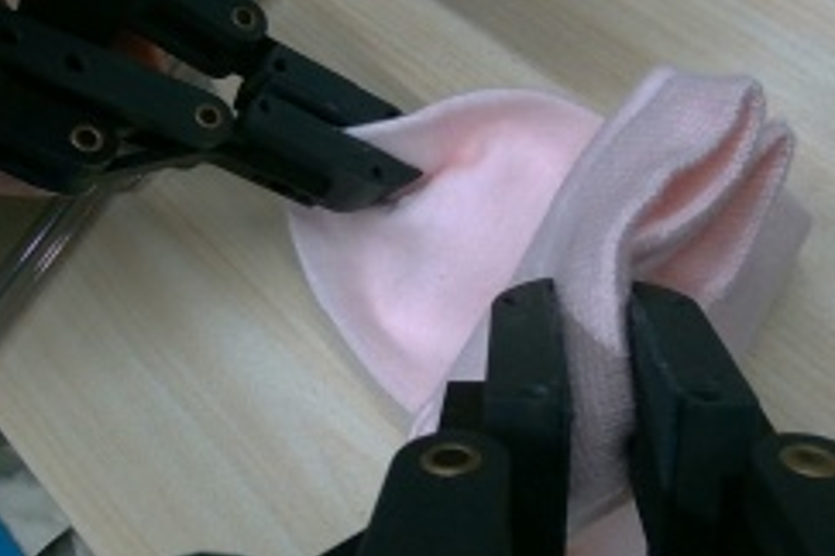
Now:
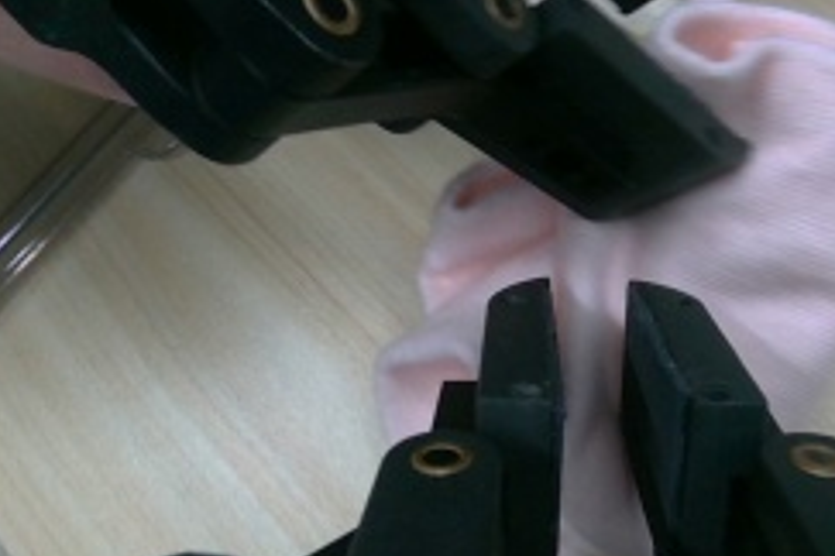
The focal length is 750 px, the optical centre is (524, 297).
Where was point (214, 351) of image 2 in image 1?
[172, 330]
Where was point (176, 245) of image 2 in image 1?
[143, 254]
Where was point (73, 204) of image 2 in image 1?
[71, 230]
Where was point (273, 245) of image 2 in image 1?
[210, 248]
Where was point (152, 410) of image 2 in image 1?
[132, 376]
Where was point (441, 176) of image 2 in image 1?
hidden
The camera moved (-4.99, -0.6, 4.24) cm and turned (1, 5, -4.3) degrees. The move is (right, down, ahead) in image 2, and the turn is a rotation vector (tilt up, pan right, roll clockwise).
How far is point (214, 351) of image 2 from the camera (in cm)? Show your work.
In image 1: (172, 330)
Lens distortion: small
Without the rotation = (172, 330) rotated by (-1, -5, 4.3) degrees = (86, 315)
Disparity in x = 86 - 214 = -128 px
Pixels from centre = 86 - 524 = -438 px
Depth = (focal length * move right - pixels from centre * move ahead) / disparity = (750 * (-4.99) - (-438) * 4.24) / (-128) = (-3742.5 - (-1857.12)) / (-128) = -1885.38 / (-128) = 14.7 cm
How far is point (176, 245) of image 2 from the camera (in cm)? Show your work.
In image 1: (143, 254)
Lens distortion: small
Without the rotation = (143, 254) rotated by (-1, -5, 4.3) degrees = (61, 233)
Disparity in x = 61 - 176 = -115 px
Pixels from centre = 61 - 524 = -463 px
Depth = (focal length * move right - pixels from centre * move ahead) / disparity = (750 * (-4.99) - (-463) * 4.24) / (-115) = (-3742.5 - (-1963.12)) / (-115) = -1779.38 / (-115) = 15.5 cm
